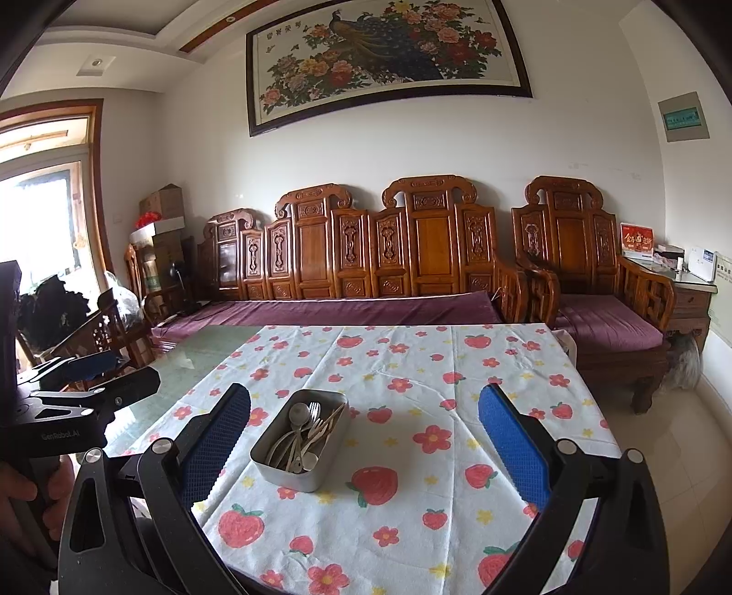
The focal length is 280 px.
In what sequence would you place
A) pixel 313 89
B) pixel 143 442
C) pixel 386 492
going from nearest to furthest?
pixel 386 492 → pixel 143 442 → pixel 313 89

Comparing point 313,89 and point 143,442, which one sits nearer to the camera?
point 143,442

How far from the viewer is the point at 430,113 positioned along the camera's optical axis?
127.0cm

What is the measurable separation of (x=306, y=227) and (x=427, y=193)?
743 mm

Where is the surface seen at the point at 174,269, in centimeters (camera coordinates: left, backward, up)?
(135.9, -166.8, 28.0)

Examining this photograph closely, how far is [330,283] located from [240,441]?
4.048 feet

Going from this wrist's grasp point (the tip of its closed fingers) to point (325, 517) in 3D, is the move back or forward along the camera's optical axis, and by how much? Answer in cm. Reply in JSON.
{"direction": "forward", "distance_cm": 19.8}

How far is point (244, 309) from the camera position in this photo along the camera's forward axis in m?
1.635

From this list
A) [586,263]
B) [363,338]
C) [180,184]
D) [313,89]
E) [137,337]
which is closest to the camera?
[363,338]

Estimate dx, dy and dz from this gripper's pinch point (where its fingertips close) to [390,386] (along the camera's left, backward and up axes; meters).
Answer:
(-0.057, -0.500, -0.140)

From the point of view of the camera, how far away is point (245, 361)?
0.801m

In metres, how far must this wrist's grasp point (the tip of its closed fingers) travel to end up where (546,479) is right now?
0.089

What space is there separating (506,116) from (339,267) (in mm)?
1332

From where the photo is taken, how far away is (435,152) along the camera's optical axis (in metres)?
1.353

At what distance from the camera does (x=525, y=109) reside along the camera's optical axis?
3.583 feet

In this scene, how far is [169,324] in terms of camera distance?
1512 millimetres

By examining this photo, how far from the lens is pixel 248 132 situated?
155.8 cm

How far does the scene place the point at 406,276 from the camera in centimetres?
151.1

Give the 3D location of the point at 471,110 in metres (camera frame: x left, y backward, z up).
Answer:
(-0.593, -1.195, 1.099)

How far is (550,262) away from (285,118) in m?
1.801

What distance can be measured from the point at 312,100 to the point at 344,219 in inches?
32.31

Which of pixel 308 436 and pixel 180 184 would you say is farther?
pixel 180 184

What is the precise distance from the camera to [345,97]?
4.350 ft

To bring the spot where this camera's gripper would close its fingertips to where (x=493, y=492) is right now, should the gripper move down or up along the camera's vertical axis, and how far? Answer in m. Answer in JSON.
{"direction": "down", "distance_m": 0.239}

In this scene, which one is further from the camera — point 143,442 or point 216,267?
point 216,267

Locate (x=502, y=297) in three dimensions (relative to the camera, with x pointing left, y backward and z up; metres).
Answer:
(-0.619, -1.159, 0.050)

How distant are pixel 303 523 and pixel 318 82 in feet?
6.557
